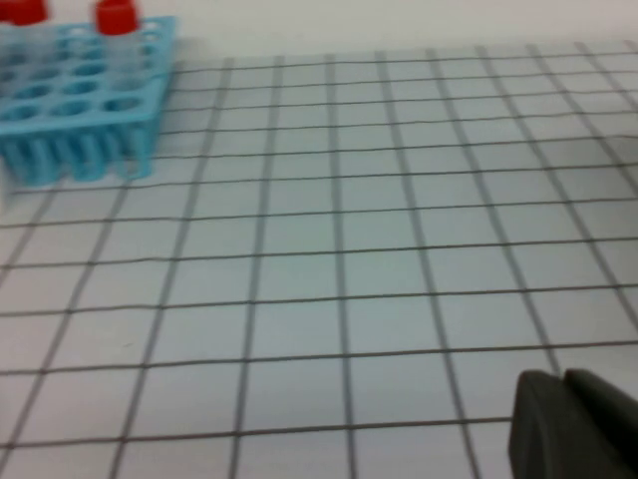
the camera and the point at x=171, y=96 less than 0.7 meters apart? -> yes
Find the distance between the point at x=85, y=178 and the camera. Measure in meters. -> Roughly 0.417 meters.
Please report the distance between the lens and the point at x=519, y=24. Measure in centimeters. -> Close to 57.2 centimeters.
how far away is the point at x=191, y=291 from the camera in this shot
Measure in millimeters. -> Somewhere near 331 millimeters.
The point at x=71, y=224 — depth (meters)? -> Maybe 0.382 meters.
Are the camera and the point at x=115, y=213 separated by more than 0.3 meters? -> yes
